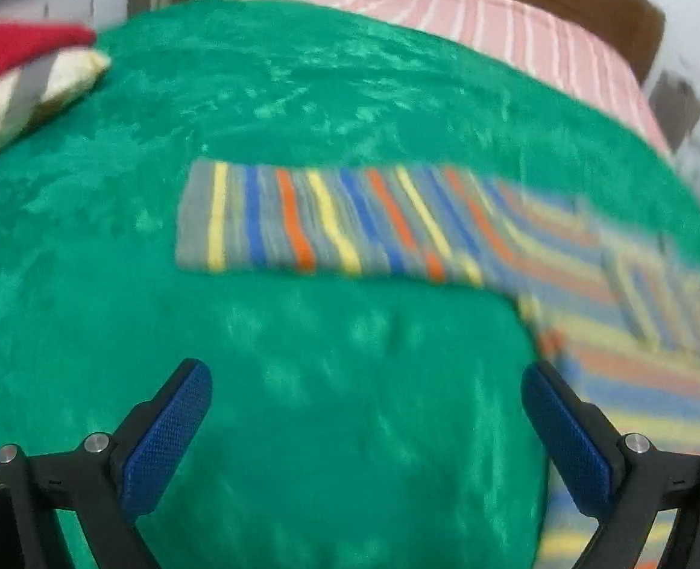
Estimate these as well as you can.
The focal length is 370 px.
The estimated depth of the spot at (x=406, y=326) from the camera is 20.7 cm.
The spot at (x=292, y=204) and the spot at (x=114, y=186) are 13.7 cm apart.
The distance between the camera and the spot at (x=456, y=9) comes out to 103.9 cm.
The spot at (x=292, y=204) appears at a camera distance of 24.8 cm.
